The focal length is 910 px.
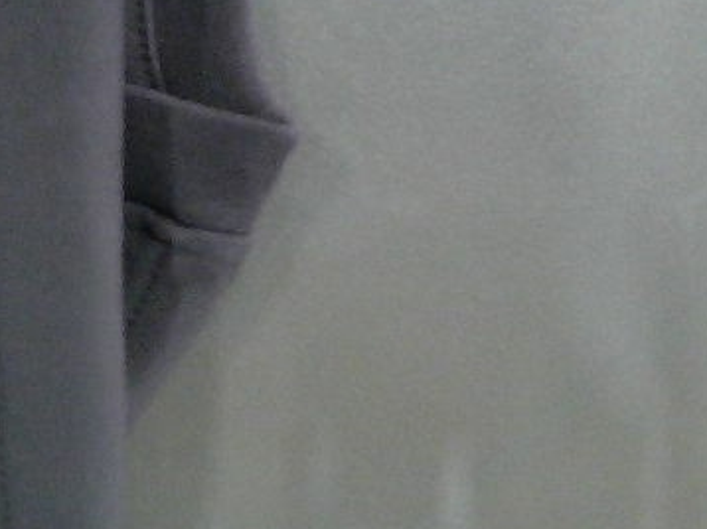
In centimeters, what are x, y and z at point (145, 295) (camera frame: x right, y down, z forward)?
(-3.2, 0.5, 13.9)

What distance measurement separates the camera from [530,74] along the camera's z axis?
149mm

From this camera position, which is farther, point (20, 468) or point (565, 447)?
point (565, 447)

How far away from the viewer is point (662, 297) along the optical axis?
0.522ft

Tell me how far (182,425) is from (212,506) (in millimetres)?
15

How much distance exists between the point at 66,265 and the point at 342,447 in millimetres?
55

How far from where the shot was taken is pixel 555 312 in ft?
0.512

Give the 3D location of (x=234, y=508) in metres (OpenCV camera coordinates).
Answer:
(-0.020, 0.040, 0.151)

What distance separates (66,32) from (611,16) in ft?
0.284

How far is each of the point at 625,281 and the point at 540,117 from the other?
0.032 m

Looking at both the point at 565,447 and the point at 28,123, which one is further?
the point at 565,447

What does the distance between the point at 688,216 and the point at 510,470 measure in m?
0.053

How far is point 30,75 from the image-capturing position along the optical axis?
0.126 m

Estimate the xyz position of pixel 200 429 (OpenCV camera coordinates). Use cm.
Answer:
(-2.5, 2.7, 14.8)

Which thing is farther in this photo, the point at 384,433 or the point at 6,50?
the point at 384,433

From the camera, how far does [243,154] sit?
136mm

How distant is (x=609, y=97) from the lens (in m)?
0.152

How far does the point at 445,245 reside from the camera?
0.151m

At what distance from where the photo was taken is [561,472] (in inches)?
6.32

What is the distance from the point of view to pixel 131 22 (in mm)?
134
